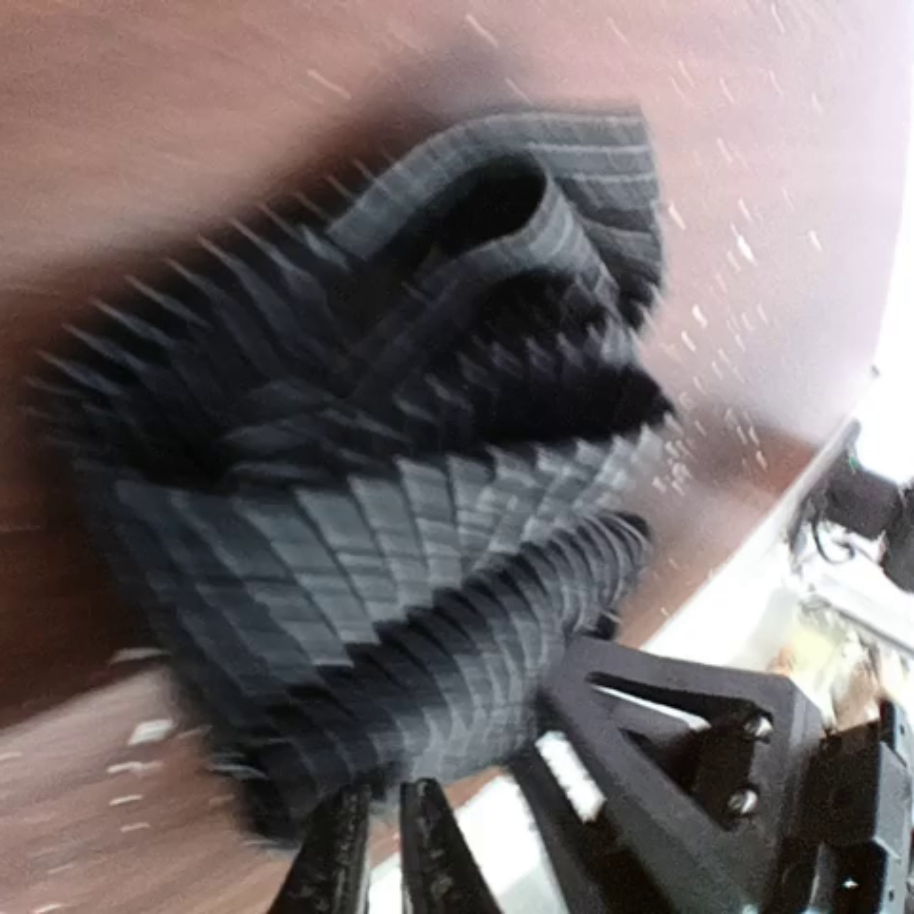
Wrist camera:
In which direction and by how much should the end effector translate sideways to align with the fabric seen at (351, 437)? I need to move sideways to line up with the fabric seen at (351, 437), and the move is 0.2 inches to the left.
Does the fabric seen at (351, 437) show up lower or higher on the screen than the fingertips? In the picture, the fabric seen at (351, 437) appears higher than the fingertips.
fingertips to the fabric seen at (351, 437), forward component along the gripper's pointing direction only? Along where the gripper points, the separation between its tips and the fabric seen at (351, 437) is 0.8 inches.
